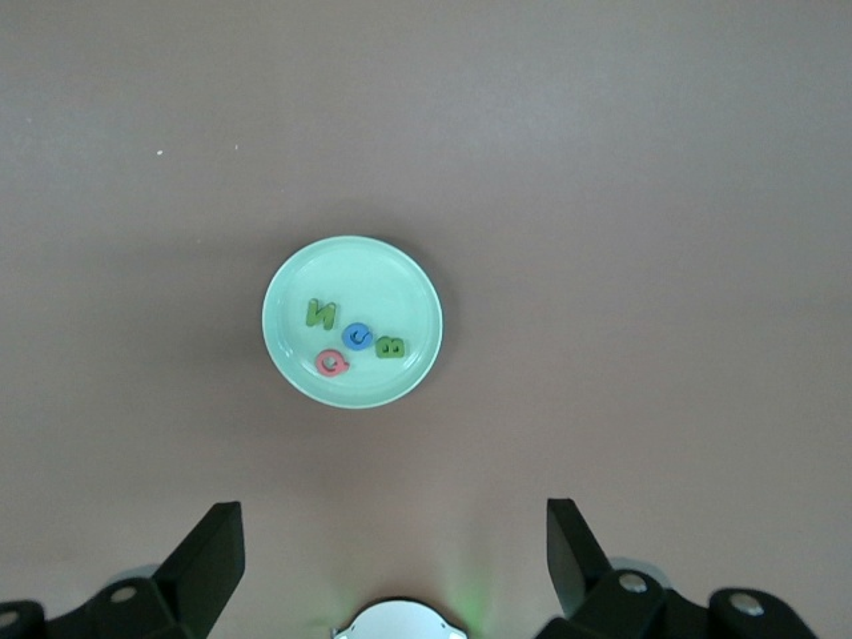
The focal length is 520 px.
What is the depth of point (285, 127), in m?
0.533
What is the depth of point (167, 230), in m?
0.564
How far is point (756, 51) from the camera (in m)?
0.513
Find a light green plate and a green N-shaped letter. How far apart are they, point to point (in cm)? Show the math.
Light green plate: pixel (377, 286), depth ≈ 57.8 cm
Green N-shaped letter: pixel (317, 313), depth ≈ 58.4 cm
Difference across the image ≈ 7.5 cm
Depth difference = 58.4 − 57.8 = 0.6 cm
Straight-line distance = √(difference across the image² + depth difference²) = √(7.5² + 0.6²) = 7.5 cm
